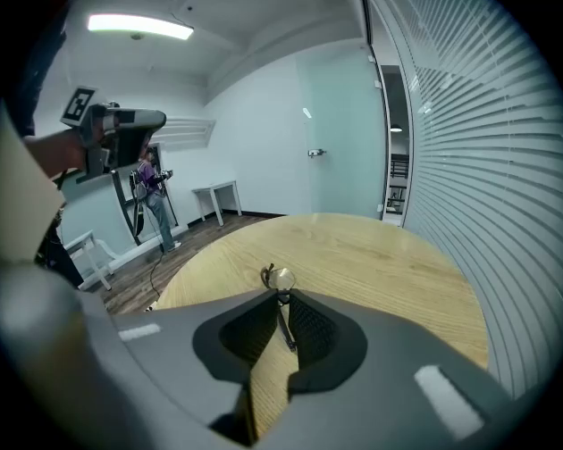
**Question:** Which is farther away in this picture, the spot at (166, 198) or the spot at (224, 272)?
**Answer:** spot at (166, 198)

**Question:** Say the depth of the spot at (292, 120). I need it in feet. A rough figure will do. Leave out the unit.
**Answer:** 5

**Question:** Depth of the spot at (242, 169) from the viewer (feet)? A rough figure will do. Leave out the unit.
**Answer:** 7

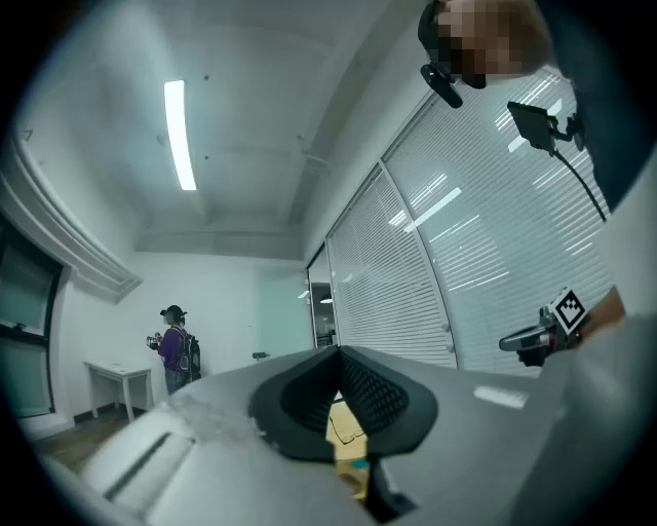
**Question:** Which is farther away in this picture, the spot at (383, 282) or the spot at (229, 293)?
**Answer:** spot at (229, 293)

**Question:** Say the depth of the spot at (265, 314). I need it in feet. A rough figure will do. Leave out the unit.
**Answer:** 7

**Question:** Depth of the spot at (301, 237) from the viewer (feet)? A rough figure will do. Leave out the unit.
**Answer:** 9

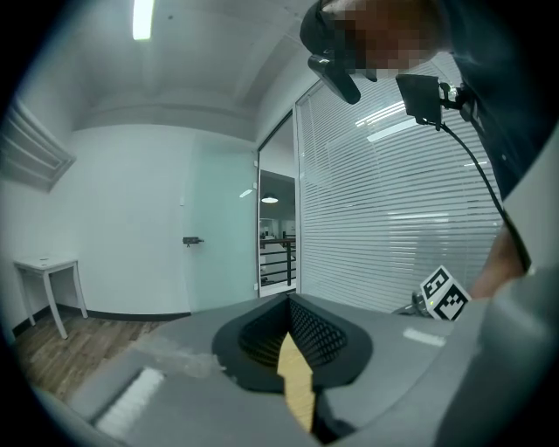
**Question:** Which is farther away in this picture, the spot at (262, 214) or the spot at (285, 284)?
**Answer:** spot at (285, 284)

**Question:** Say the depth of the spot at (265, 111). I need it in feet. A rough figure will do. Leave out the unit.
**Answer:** 5

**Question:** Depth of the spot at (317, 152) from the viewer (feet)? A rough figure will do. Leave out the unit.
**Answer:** 3

